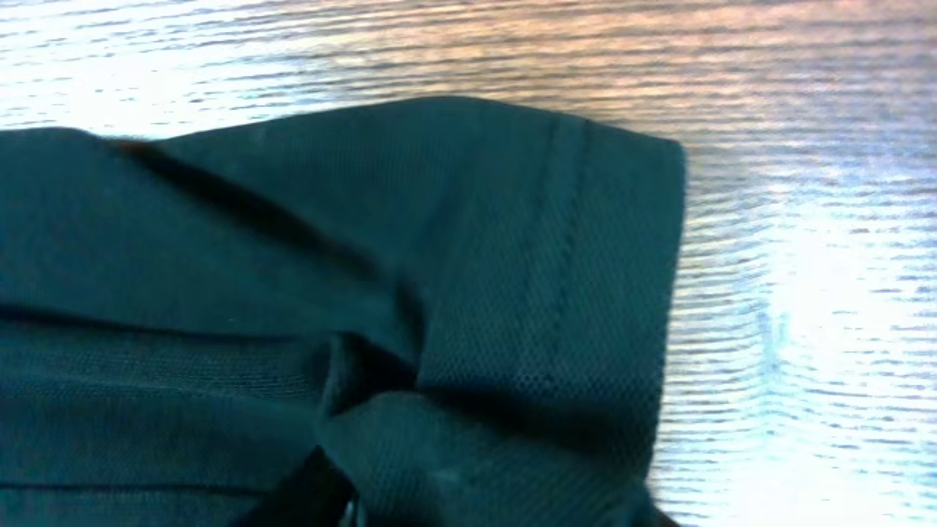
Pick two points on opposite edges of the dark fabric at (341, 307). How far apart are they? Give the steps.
True size ≈ 6.6 cm
Endpoints: (341, 110), (341, 473)
Apparent size = 473 − 110 = 363 px
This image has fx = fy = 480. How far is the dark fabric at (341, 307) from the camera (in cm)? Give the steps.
Depth = focal length × true size ÷ apparent size = 480 × 6.6 ÷ 363 = 8.7 cm
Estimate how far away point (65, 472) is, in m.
0.114
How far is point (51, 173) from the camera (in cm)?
10.3
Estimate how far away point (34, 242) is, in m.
0.104
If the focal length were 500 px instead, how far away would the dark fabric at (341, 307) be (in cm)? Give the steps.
Depth = focal length × true size ÷ apparent size = 500 × 6.6 ÷ 363 = 9.1 cm
